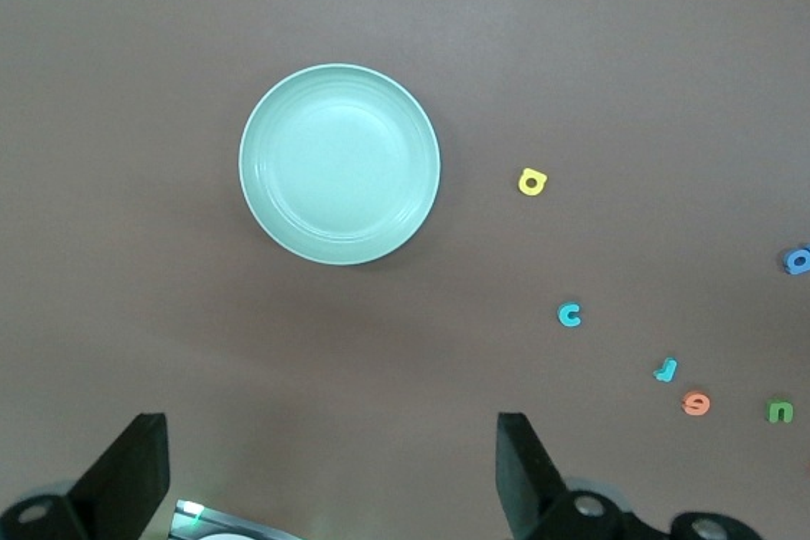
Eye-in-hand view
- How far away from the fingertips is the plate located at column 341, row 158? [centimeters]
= 41.5
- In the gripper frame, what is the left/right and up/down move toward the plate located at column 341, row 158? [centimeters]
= left: 1.9 and up: 8.3
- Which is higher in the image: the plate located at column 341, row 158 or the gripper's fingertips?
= the plate located at column 341, row 158
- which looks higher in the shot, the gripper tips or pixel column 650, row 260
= pixel column 650, row 260
